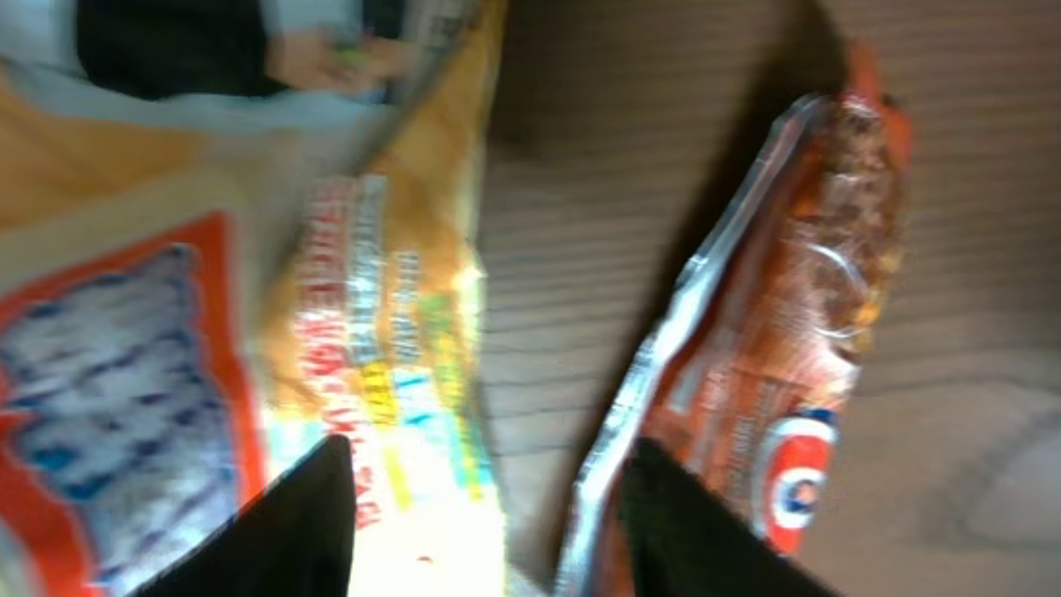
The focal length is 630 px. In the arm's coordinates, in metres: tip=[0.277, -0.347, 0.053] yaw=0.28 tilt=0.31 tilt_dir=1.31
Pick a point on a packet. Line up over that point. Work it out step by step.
Packet: at (734, 393)
Spot straight below the gripper: (448, 370)
Gap right in the image ~ 0.066 m
Gap up in the image ~ -0.007 m
Image right, in the arm's axes = (cos(yaw), sin(yaw)) = (cos(0.28), sin(0.28)) = (0.961, 0.276)
Image up, in the arm's axes = (-sin(yaw), cos(yaw)) = (-0.276, 0.961)
Move = gap right * image right + gap up * image up = 0.066 * (0.961, 0.276) + (-0.007) * (-0.276, 0.961) = (0.065, 0.011) m
New position = tip + move = (0.277, -0.347) + (0.065, 0.011) = (0.342, -0.336) m
Distance to move = sqrt(0.065**2 + 0.011**2) = 0.066 m
Lined up before moving (within 0.02 m)? 0.066 >= 0.02, so no
